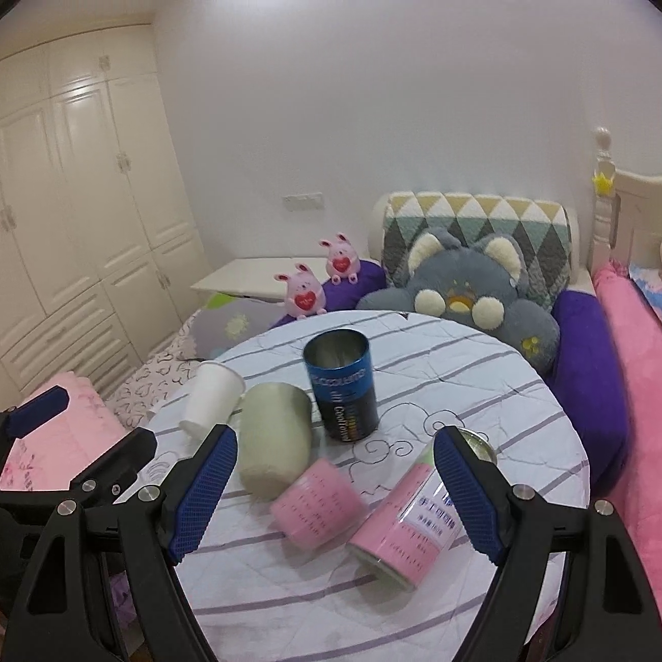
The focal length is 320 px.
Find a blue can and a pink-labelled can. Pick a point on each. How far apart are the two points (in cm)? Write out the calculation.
Blue can: at (342, 390), depth ≈ 29.0 cm
Pink-labelled can: at (409, 525), depth ≈ 18.6 cm
Gap across the image ≈ 9.3 cm
Depth gap = 29.0 - 18.6 = 10.4 cm
Distance = sqrt(gap across the image^2 + depth gap^2) = sqrt(9.3^2 + 10.4^2) = 14.0 cm
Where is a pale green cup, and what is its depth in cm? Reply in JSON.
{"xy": [274, 441], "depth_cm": 28.3}
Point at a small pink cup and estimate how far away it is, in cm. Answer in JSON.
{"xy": [318, 502], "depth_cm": 23.1}
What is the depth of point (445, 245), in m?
0.89
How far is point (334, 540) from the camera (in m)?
0.24
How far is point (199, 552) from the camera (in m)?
0.24
